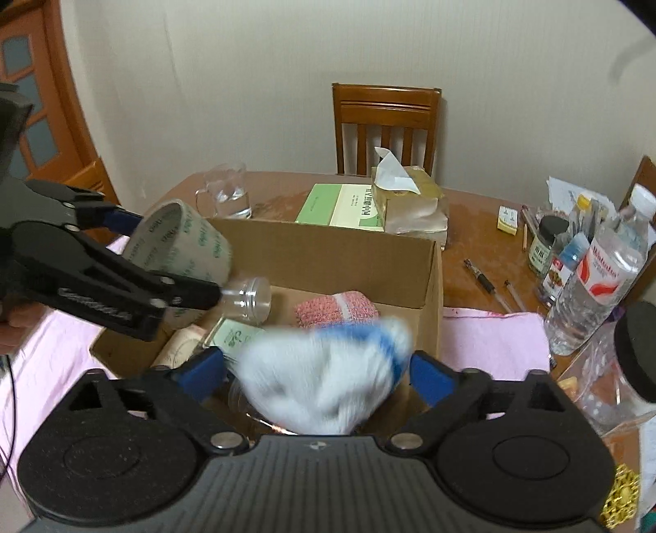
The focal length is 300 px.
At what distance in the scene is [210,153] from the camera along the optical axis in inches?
52.42

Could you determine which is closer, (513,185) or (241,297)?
(241,297)

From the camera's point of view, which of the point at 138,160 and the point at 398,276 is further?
the point at 138,160

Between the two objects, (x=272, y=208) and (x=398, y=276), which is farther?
(x=272, y=208)

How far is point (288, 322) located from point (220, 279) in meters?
0.181

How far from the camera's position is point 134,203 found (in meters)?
1.815

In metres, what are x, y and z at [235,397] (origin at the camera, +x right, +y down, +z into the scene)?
(-0.073, 0.103, 0.252)

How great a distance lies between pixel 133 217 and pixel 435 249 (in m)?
0.265

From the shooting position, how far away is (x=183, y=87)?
1.111m

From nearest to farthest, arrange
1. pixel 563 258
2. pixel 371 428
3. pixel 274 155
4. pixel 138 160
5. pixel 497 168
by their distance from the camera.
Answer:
pixel 371 428, pixel 563 258, pixel 497 168, pixel 274 155, pixel 138 160

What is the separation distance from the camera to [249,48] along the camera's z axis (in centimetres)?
92.3

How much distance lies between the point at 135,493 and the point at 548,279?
439 millimetres

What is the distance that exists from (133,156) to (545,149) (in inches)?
82.60

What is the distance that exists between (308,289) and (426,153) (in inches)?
32.26

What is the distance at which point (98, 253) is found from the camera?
12.0 cm

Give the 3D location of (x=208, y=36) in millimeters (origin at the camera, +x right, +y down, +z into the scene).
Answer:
(-456, -1020, 907)

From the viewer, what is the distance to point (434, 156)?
101.8cm

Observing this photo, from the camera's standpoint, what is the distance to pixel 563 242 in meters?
0.290

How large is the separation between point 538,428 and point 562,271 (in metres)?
0.349

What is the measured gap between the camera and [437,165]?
40.95 inches

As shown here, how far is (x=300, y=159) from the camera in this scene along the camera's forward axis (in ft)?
4.009

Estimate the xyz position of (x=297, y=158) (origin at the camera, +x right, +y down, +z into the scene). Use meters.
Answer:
(-0.085, -0.519, 1.218)

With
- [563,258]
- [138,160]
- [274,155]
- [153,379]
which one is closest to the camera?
[153,379]
